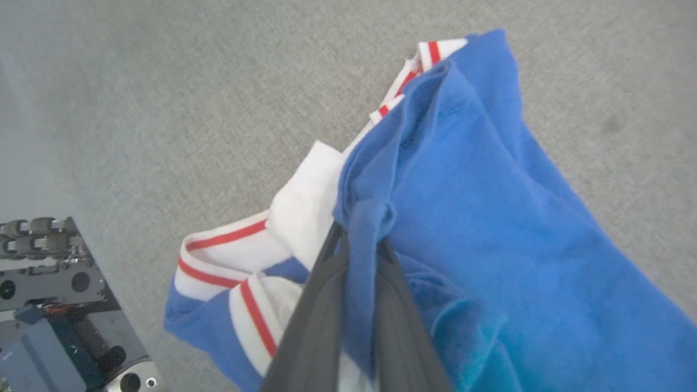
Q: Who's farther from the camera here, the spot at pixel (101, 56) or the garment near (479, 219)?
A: Looks like the spot at pixel (101, 56).
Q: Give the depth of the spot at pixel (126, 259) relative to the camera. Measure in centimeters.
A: Roughly 14.4 cm from the viewpoint.
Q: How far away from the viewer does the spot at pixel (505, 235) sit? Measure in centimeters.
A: It's about 11.9 cm away.
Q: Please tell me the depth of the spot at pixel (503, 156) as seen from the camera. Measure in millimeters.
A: Looks like 121 mm.
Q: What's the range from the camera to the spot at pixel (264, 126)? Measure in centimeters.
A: It's roughly 14.7 cm from the lens.
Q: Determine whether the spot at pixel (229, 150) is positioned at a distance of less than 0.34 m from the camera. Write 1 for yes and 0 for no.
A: 1
